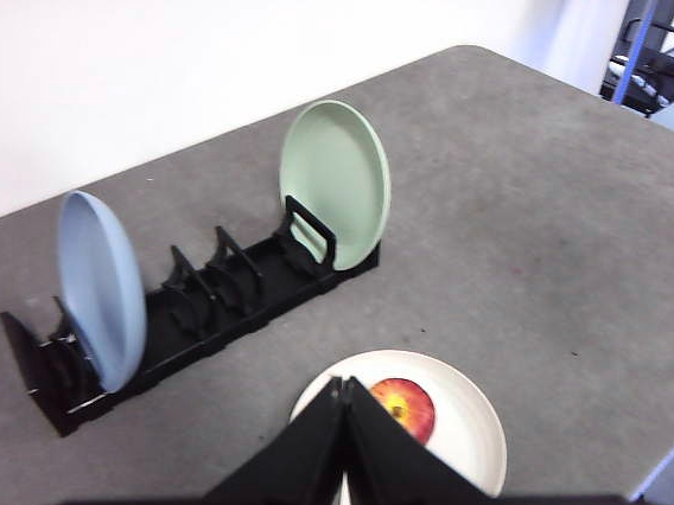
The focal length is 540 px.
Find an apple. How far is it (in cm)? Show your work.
Pixel: (404, 400)
Edges: (384, 379), (432, 428)
Apparent span = sqrt((432 - 384)**2 + (428 - 379)**2) = 69 px
Actual span ~ 6.9 cm
Depth = focal length * actual span / apparent span = 540 * 6.9 / 69 = 54.0 cm
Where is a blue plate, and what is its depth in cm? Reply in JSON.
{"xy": [101, 283], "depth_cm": 56.9}
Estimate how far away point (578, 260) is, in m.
0.694
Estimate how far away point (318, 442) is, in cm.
9.6
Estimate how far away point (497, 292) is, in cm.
65.8
